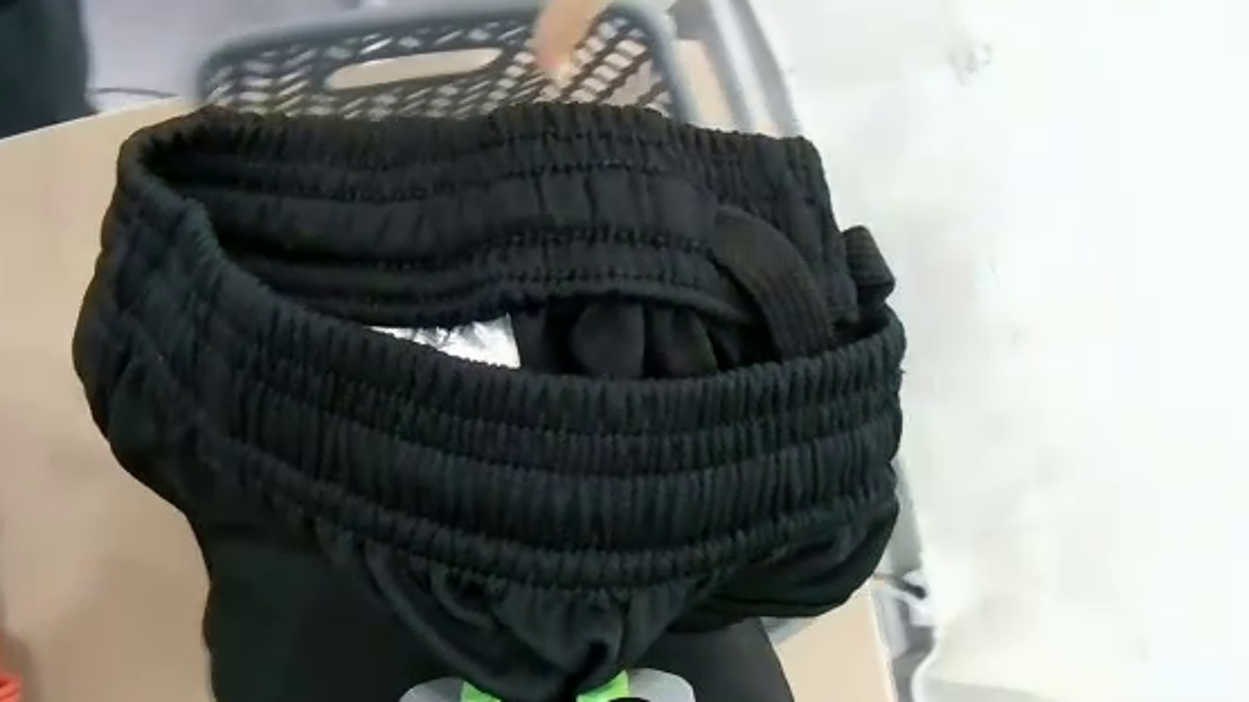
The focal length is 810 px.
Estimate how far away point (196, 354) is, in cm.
10.8
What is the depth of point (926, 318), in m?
1.559
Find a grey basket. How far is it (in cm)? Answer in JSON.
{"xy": [444, 64], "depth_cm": 36.2}
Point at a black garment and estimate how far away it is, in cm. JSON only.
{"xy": [415, 514], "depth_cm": 10.5}
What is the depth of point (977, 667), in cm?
158.4
